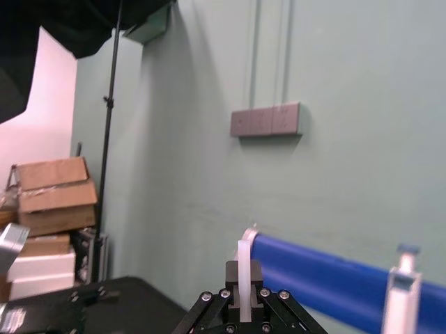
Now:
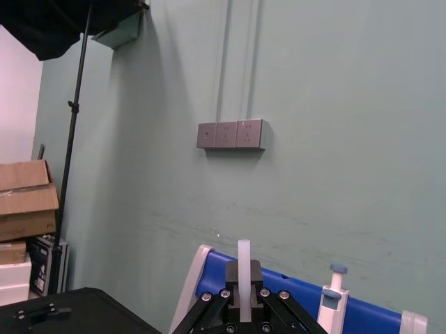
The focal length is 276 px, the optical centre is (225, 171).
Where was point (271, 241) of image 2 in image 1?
[312, 230]
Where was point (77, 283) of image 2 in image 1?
[117, 272]
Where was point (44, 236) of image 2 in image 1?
[84, 229]
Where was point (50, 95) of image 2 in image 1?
[85, 95]
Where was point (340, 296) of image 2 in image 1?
[413, 279]
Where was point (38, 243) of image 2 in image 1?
[80, 236]
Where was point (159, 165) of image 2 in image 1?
[193, 157]
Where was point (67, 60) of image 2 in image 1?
[99, 58]
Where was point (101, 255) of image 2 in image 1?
[138, 247]
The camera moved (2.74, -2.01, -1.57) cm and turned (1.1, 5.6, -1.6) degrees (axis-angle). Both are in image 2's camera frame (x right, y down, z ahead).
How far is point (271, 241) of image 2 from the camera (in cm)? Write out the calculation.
In image 1: (312, 230)
Lens distortion: small
With the camera's turn undone = (312, 230) rotated by (-1.1, -5.6, 1.6) degrees = (282, 236)
Shift in x = 282 - 271 = 11 px
Pixels from centre = 282 - 225 = 57 px
Depth = (focal length * move right - pixels from centre * move ahead) / shift = (276 * 2.74 - 57 * (-1.57)) / 11 = (756.24 - (-89.49)) / 11 = 845.73 / 11 = 76.9 cm
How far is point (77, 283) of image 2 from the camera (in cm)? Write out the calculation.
In image 1: (117, 272)
Lens distortion: small
With the camera's turn undone = (117, 272) rotated by (-1.1, -5.6, 1.6) degrees = (81, 279)
Shift in x = 81 - 77 = 4 px, too small to triangulate
Estimated depth: about 153.2 cm
